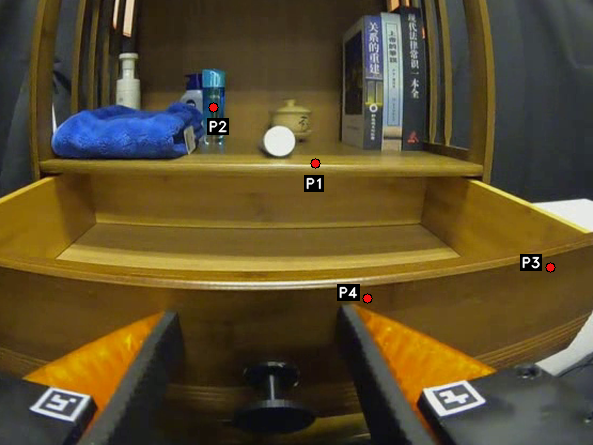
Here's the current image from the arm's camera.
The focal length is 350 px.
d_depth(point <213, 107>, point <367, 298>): 41 cm
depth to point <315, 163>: 38 cm
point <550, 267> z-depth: 17 cm
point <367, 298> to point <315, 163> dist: 26 cm
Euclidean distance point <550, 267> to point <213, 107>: 56 cm
